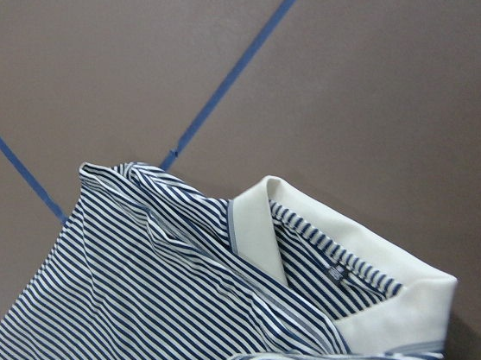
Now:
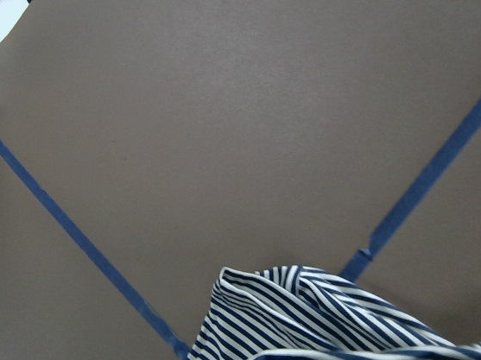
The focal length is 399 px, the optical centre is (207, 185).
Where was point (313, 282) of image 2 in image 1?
[139, 170]
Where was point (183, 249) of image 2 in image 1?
[71, 158]
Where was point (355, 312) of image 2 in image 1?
[158, 186]
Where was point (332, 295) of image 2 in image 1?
[148, 177]
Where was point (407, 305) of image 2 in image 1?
[192, 182]
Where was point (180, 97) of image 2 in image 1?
[77, 54]
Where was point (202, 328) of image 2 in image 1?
[76, 205]
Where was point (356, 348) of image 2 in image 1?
[156, 207]
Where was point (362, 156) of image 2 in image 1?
[179, 89]
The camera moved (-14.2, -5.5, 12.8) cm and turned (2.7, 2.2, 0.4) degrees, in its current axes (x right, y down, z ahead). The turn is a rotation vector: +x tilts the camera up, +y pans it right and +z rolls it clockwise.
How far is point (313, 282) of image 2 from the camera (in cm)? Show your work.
Match in image 1: (139, 170)
Lens distortion: small
Corrected for the turn = (139, 170) rotated by (-2.7, -2.2, -0.4) degrees = (123, 189)
Shift in x = 123 - 313 = -190 px
Pixels from centre = 123 - 207 = -84 px
Depth = (focal length * move right - pixels from centre * move ahead) / shift = (399 * (-14.2) - (-84) * 12.8) / (-190) = (-5665.8 - (-1075.2)) / (-190) = -4590.6 / (-190) = 24.2 cm
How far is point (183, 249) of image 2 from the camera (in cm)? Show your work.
Match in image 1: (71, 158)
Lens distortion: small
Corrected for the turn = (71, 158) rotated by (-2.7, -2.2, -0.4) degrees = (54, 178)
Shift in x = 54 - 183 = -129 px
Pixels from centre = 54 - 207 = -153 px
Depth = (focal length * move right - pixels from centre * move ahead) / shift = (399 * (-14.2) - (-153) * 12.8) / (-129) = (-5665.8 - (-1958.4)) / (-129) = -3707.4 / (-129) = 28.7 cm
